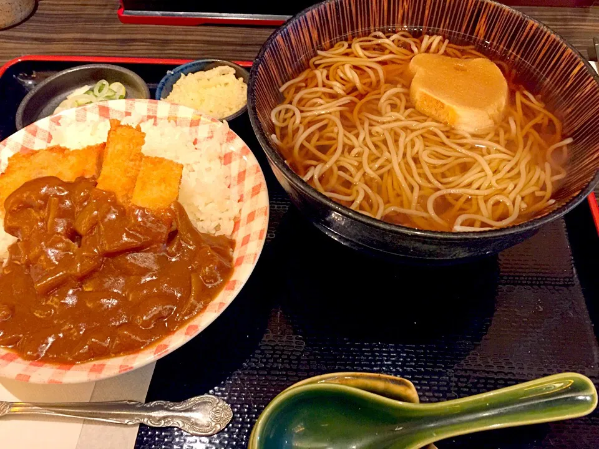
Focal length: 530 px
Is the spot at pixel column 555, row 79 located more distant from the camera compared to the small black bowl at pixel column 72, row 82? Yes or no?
No.

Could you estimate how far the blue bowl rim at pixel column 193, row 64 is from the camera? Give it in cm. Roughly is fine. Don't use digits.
Forty-one centimetres.

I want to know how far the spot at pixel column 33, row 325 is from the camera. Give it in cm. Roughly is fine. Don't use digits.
Twenty-eight centimetres.

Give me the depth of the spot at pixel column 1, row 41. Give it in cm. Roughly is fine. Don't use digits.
Forty-six centimetres.

